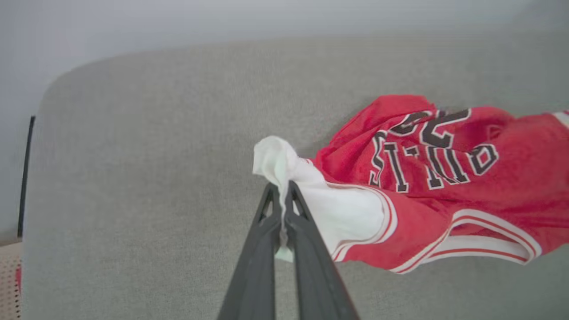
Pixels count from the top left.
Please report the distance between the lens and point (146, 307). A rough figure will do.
That's 230 mm.
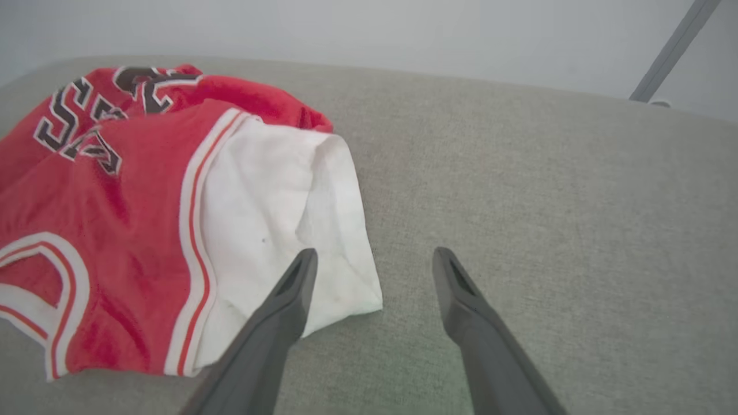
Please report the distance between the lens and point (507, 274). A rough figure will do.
That's 180 mm.
